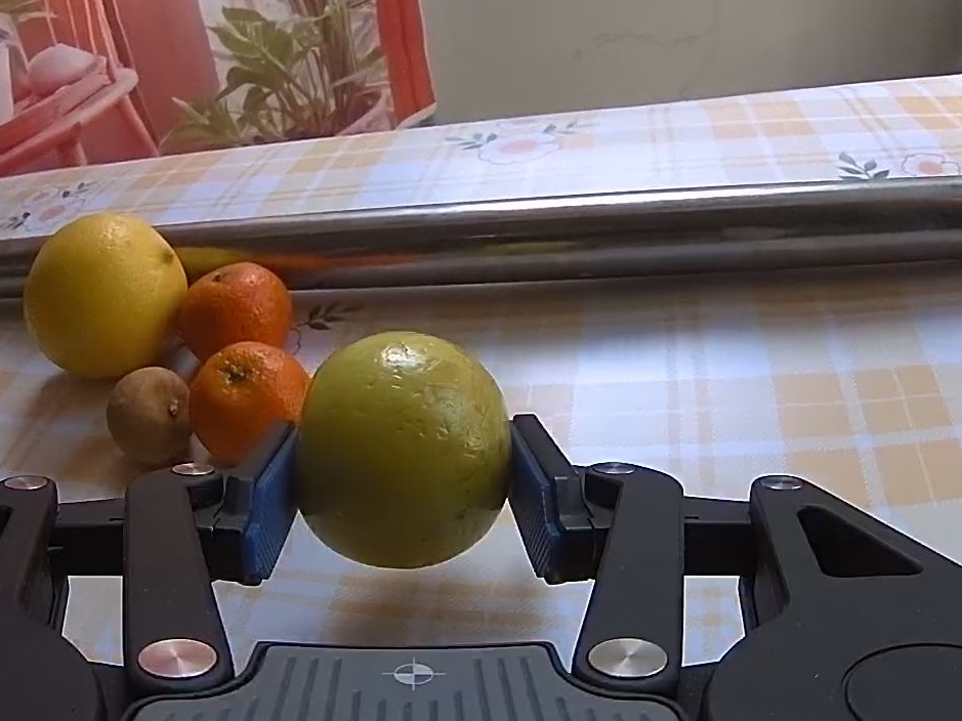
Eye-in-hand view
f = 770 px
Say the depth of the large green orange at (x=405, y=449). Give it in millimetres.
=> Depth: 118 millimeters.
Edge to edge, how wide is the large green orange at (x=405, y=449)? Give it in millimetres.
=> My estimate is 35 millimeters.
